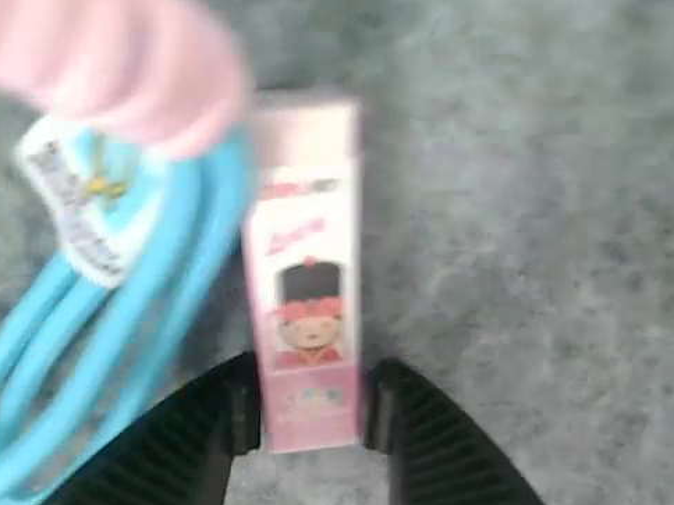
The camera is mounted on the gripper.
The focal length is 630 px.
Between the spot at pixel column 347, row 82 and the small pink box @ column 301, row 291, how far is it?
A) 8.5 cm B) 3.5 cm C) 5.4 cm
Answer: B
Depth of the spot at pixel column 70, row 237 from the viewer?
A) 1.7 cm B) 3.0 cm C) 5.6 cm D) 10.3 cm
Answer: D
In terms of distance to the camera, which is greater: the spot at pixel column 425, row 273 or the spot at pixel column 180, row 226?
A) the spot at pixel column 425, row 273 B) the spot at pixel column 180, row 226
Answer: A
